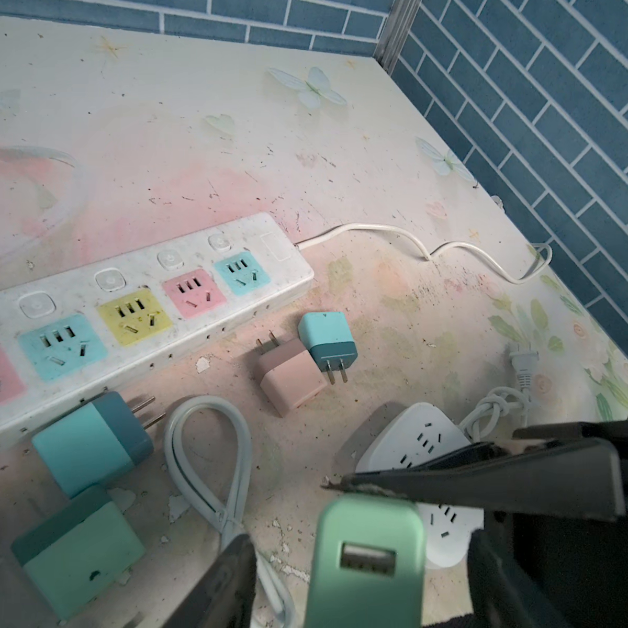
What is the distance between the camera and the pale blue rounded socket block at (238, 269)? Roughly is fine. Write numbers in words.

Twenty-nine centimetres

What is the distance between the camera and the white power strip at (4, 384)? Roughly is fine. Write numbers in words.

Nineteen centimetres

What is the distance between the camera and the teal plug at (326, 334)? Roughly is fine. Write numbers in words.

Thirty centimetres

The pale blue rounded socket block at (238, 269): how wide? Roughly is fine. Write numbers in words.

Three centimetres

